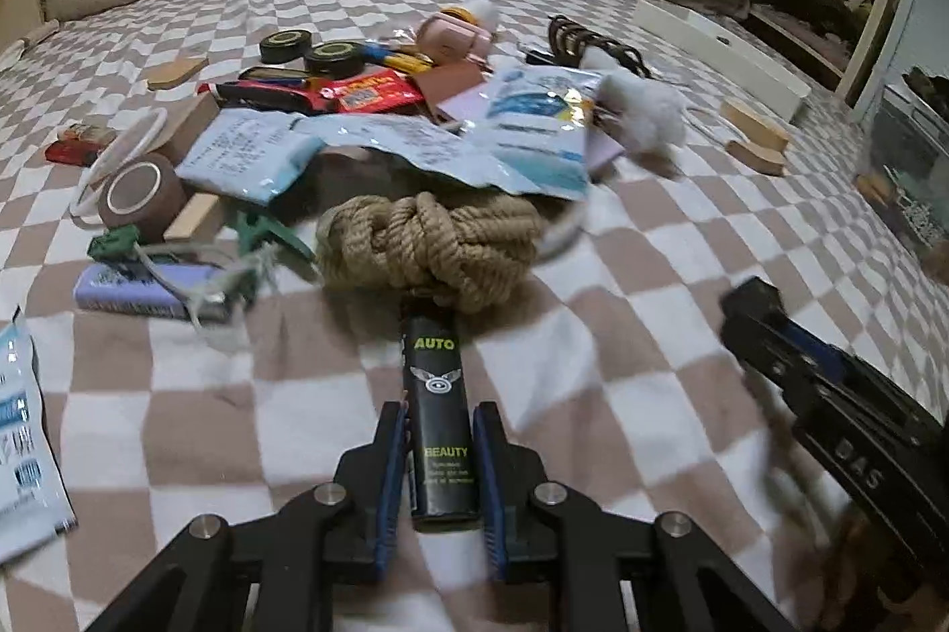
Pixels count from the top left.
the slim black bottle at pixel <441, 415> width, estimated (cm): 1.8
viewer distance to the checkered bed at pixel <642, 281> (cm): 16.9
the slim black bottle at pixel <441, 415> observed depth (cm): 11.5
